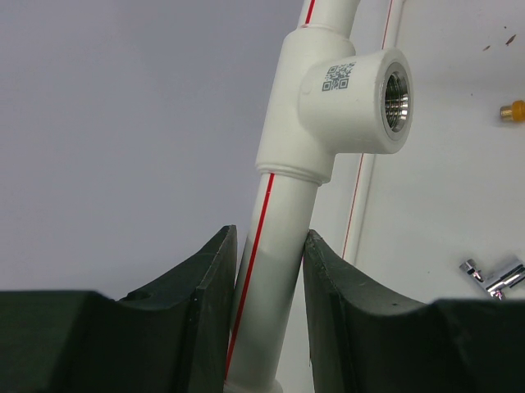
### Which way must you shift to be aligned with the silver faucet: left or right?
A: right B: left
A

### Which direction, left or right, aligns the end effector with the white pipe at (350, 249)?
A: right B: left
A

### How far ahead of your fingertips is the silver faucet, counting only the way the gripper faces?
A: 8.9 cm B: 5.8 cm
A

